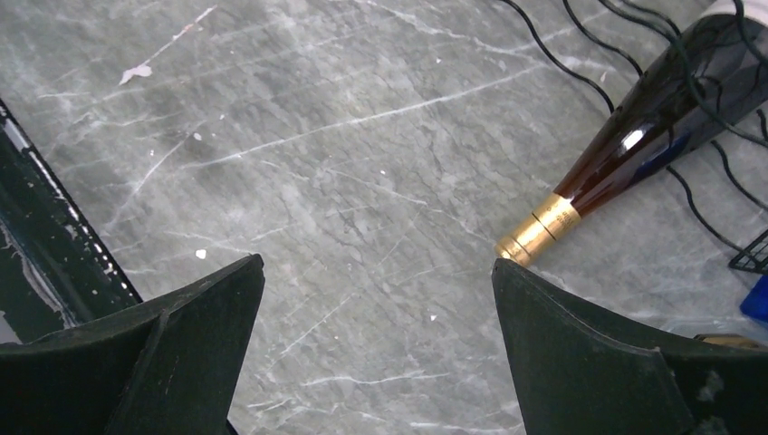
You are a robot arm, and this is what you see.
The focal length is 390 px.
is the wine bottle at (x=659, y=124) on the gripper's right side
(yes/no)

yes

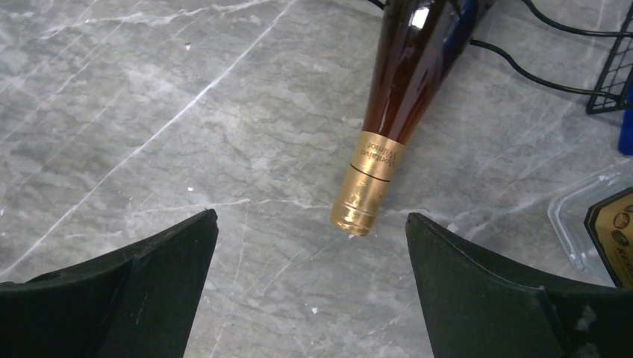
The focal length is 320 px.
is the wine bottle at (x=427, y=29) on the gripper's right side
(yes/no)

yes

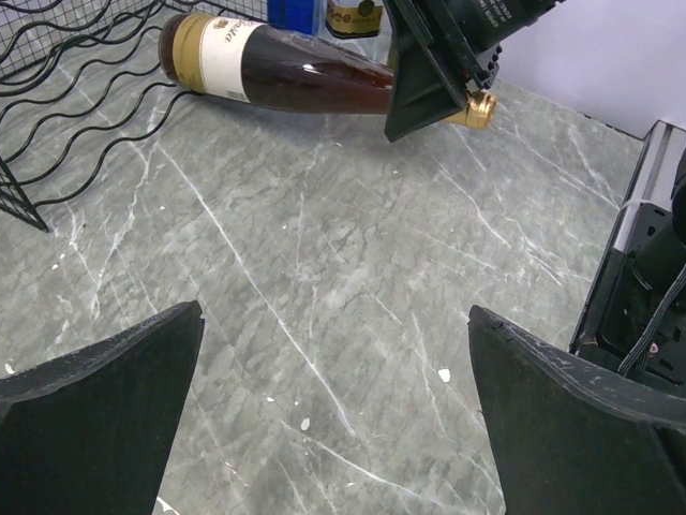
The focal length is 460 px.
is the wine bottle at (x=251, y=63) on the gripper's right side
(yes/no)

no

